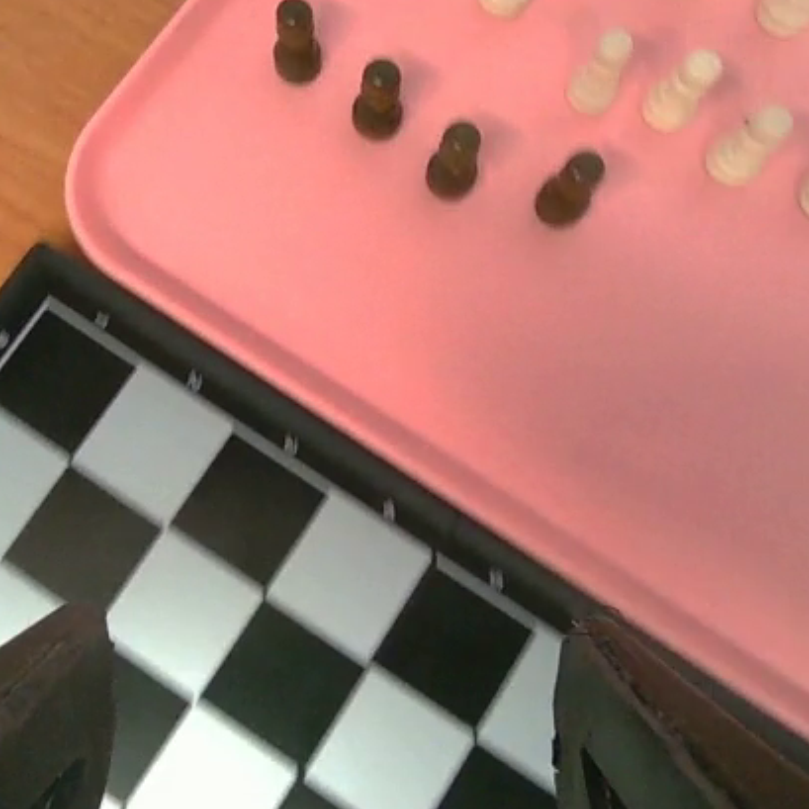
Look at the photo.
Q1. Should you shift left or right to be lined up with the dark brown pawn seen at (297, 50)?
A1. left

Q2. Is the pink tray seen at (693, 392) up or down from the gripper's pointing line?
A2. down

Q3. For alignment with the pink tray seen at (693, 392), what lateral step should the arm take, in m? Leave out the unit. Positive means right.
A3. +0.102

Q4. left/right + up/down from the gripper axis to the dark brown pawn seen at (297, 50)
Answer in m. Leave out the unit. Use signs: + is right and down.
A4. -0.016, -0.061

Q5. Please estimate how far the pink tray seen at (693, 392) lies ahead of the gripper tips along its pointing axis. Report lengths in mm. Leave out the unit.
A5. 134

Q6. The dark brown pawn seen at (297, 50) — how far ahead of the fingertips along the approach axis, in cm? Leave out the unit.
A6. 18.0

